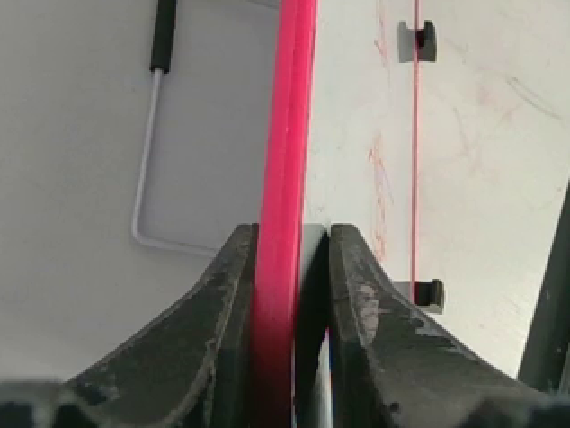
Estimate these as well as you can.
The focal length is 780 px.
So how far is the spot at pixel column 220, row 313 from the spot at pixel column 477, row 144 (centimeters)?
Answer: around 41.4 cm
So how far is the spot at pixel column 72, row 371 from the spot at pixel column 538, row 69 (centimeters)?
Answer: around 37.7 cm
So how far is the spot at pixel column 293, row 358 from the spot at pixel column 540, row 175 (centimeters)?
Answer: around 43.7 cm
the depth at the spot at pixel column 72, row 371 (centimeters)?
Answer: around 34.1 cm
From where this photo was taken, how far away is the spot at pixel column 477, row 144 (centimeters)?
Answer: around 49.0 cm
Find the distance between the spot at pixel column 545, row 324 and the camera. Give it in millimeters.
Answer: around 478 mm
